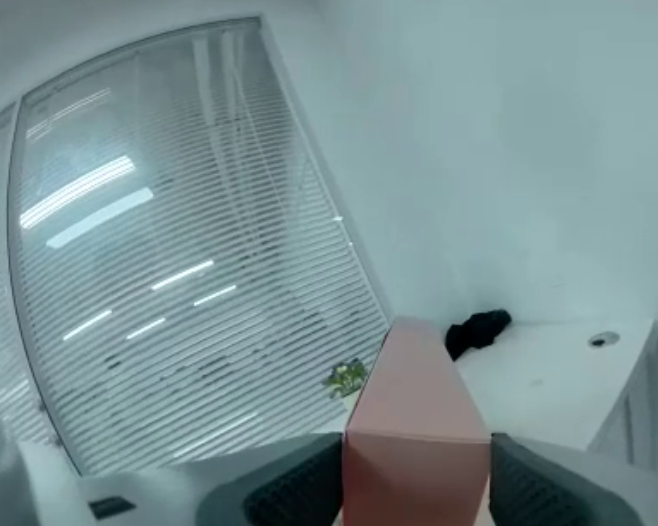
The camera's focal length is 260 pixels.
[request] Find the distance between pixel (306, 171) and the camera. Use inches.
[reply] 36.3
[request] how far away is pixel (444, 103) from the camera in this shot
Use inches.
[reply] 25.7
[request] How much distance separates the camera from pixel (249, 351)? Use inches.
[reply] 28.8
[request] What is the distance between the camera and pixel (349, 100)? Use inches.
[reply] 38.2
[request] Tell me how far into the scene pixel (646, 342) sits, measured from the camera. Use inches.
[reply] 8.5
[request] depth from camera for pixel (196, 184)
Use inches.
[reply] 32.8
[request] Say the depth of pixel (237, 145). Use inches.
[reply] 35.2
